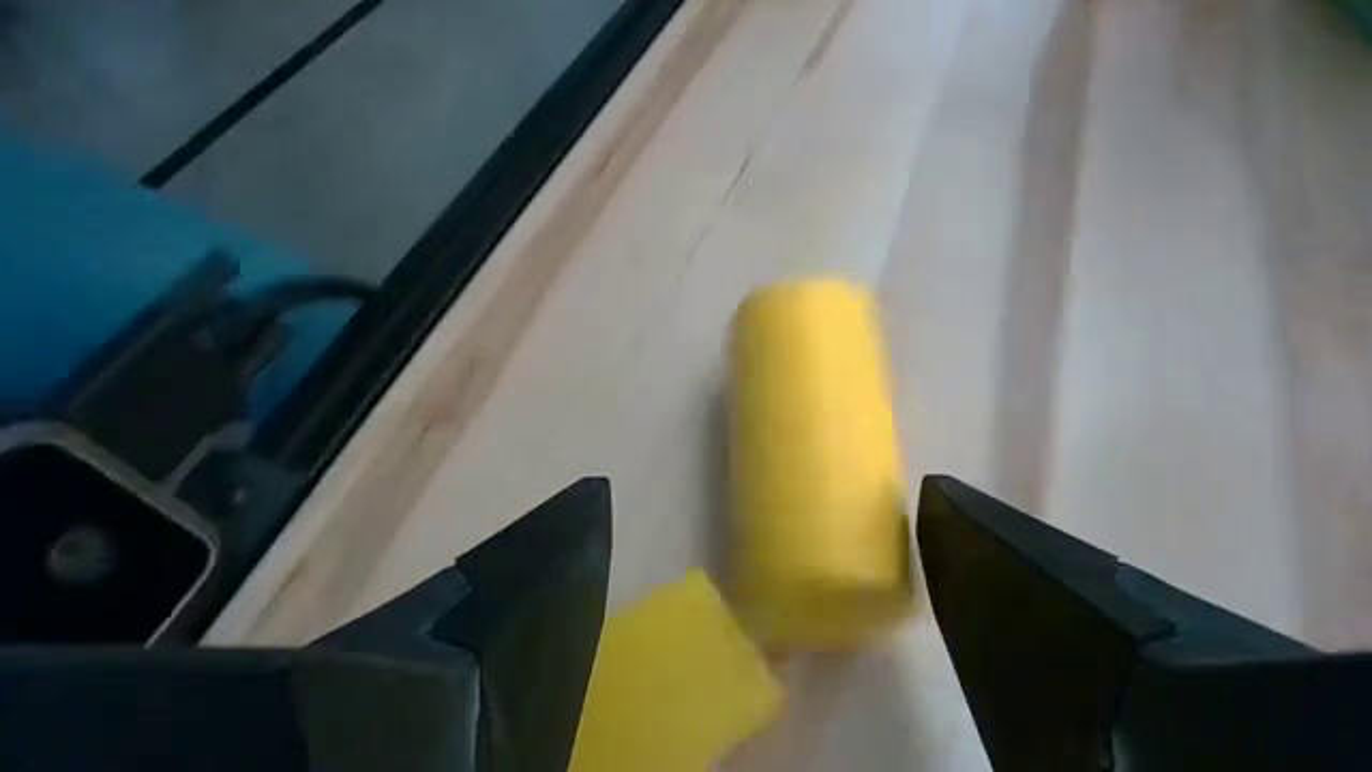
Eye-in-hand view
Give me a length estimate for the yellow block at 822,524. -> 6.5 cm.
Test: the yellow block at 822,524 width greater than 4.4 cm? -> No.
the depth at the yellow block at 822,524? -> 10.7 cm.
